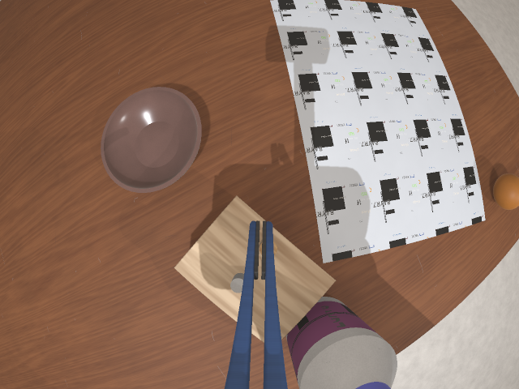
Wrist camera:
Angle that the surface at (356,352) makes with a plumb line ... 36°
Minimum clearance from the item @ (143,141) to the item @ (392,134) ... 8.9 cm
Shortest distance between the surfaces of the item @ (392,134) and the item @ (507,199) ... 1.7 cm
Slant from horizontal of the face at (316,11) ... 0°
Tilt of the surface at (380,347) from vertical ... 36°
